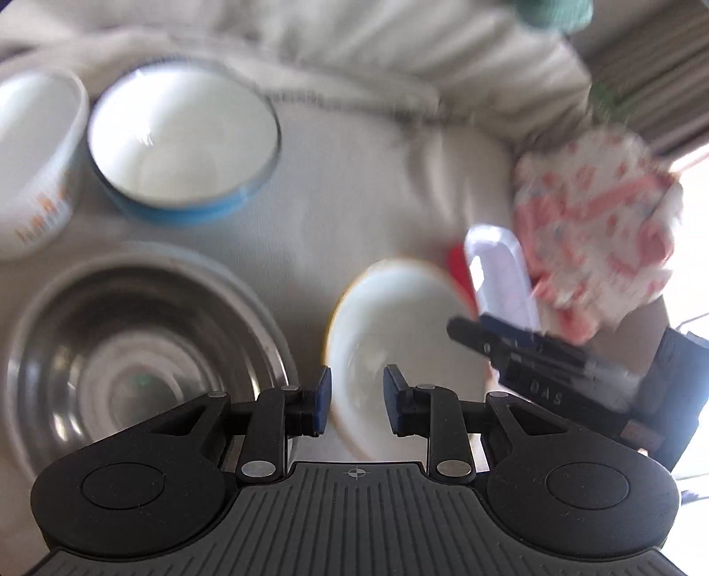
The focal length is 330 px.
For this photo, is the spot at pixel x=214, y=316 or the spot at pixel x=159, y=158 closer to the camera?
the spot at pixel x=214, y=316

For this photo, is the spot at pixel x=505, y=243 or the spot at pixel x=148, y=242 closer to the camera?
the spot at pixel x=148, y=242

For this photo, is the spot at pixel x=468, y=166 or the spot at pixel x=485, y=279 closer to the camera?
the spot at pixel x=485, y=279

Need depth of the spot at pixel x=488, y=160 from the camera. Give it in mm. No need to be exact.
542 millimeters

